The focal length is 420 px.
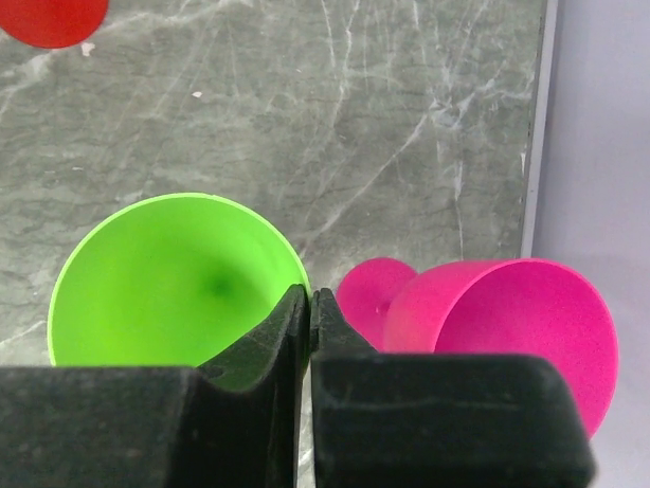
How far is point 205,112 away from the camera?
294 millimetres

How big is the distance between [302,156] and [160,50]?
0.12 m

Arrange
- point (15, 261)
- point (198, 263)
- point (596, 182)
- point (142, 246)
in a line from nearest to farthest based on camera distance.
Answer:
point (142, 246) < point (198, 263) < point (15, 261) < point (596, 182)

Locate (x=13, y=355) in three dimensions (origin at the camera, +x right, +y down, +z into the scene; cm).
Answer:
(-20.3, 7.2, 26.9)

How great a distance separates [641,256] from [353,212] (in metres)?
0.20

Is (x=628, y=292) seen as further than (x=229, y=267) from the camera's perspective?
Yes

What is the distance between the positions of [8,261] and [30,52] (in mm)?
138

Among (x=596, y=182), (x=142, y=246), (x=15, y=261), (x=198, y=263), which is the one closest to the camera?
(x=142, y=246)

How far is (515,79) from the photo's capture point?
0.34 metres

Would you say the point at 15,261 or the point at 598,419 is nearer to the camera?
the point at 598,419

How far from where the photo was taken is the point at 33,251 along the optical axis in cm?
27.2

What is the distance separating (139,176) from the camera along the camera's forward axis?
285mm

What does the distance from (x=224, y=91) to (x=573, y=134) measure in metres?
0.29

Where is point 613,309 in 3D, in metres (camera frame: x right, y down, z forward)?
(0.209, 0.048, 0.297)

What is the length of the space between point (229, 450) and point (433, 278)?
162 millimetres

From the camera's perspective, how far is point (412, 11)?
32.5cm

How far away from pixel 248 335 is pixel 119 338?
86 millimetres

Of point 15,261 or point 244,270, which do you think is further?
point 15,261

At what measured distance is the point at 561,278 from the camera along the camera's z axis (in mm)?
168

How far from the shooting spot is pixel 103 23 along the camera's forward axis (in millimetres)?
281

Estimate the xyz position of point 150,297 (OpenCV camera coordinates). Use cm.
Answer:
(-7.2, 2.2, 17.2)

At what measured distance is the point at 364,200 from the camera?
316 mm

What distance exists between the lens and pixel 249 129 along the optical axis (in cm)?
30.0
